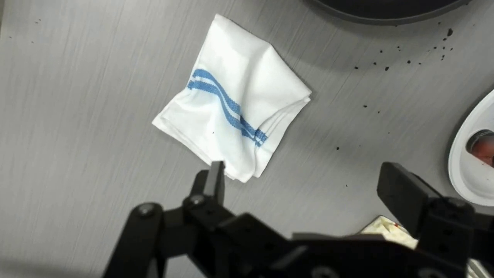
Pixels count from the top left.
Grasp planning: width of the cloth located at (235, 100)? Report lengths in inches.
approximately 5 inches
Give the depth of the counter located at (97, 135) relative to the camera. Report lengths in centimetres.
approximately 36 centimetres
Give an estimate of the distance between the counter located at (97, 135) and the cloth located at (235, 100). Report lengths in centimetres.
approximately 19 centimetres
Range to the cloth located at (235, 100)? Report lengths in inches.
approximately 13 inches
